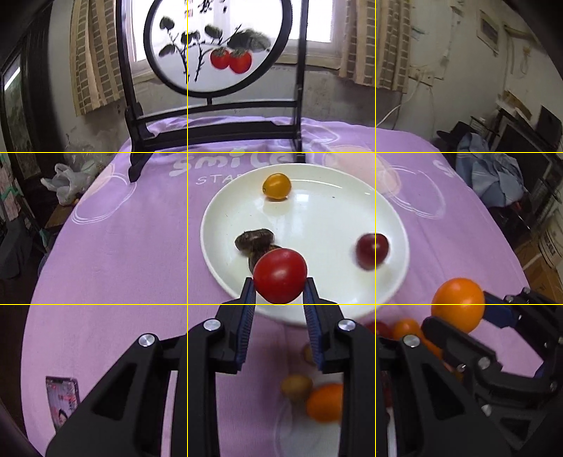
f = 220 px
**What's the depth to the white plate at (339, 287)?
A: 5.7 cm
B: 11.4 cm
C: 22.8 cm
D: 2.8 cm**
C

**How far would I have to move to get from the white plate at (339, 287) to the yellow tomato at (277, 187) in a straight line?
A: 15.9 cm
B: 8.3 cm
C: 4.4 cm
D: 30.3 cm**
A

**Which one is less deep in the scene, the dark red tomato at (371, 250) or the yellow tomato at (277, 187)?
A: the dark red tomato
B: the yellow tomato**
A

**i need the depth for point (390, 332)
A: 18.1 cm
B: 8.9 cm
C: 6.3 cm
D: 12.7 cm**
A

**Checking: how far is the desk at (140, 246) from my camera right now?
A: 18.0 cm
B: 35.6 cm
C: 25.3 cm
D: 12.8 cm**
C

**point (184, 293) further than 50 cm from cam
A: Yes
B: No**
B

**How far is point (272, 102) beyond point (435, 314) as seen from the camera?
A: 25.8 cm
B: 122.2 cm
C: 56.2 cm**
A

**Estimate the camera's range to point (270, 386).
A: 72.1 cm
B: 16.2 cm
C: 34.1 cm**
B

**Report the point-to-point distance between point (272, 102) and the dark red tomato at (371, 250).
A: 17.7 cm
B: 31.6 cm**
B

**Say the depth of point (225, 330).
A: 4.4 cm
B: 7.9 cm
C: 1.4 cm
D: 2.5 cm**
B

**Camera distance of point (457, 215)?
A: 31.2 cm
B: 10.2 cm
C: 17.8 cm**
A

